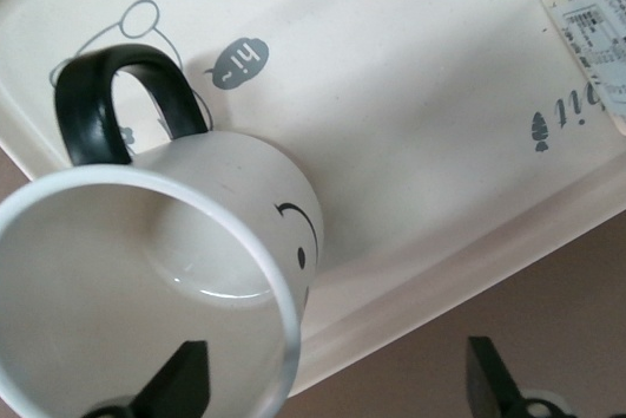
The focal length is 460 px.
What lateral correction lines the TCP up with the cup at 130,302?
Left: 8.6cm
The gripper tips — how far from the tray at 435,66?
11.7cm
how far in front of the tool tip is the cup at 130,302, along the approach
2.0cm
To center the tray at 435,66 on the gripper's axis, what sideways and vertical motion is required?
Right: 3.8cm and up: 10.5cm
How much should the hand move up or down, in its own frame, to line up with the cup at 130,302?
Up: 1.0cm
